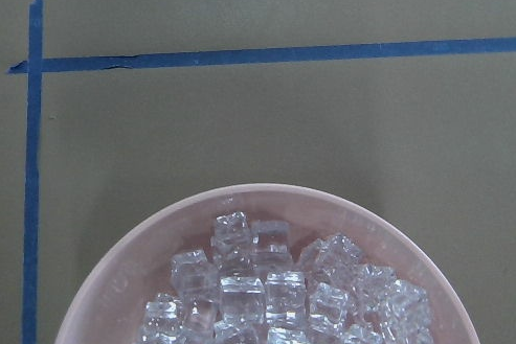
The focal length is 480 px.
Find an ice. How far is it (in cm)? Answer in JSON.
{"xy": [285, 287], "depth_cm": 28.4}
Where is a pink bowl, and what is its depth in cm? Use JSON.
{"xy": [96, 334], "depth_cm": 25.2}
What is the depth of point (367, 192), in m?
0.327
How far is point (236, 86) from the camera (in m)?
0.338
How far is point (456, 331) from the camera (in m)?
0.228
